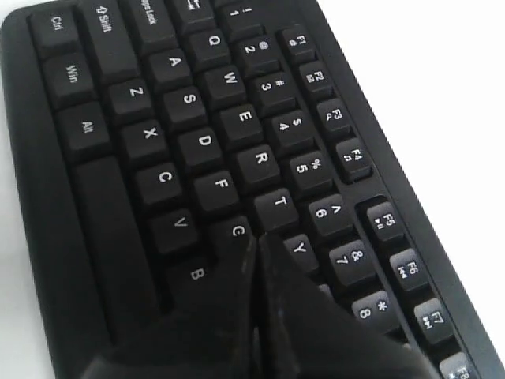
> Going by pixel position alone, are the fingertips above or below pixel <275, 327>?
above
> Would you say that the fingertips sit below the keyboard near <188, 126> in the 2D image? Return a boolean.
true
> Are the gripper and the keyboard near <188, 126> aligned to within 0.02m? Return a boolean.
false
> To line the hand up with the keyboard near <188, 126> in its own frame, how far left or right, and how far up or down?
left by 26mm / up by 37mm
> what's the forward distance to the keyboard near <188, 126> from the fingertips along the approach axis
roughly 51mm
